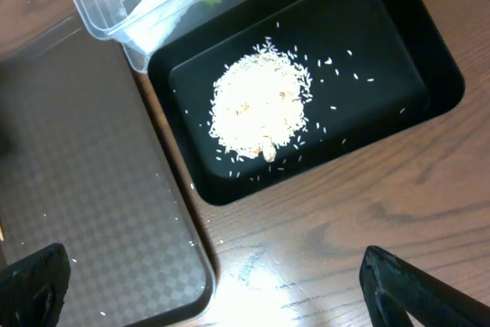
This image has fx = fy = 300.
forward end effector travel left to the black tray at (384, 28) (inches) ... 11
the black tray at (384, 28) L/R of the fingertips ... right
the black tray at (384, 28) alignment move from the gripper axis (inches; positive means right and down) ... [7, -3]
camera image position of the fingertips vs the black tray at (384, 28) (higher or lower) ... lower
